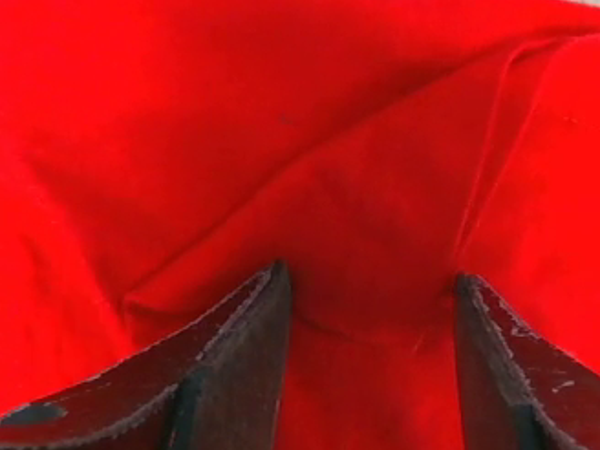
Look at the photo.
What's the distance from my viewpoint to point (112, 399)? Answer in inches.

3.3 in

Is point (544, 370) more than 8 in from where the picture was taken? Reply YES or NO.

NO

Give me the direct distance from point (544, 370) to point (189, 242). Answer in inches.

3.2 in

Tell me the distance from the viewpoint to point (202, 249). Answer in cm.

14.7 cm

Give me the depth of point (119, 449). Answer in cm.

6.6 cm

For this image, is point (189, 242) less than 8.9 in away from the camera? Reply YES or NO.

YES

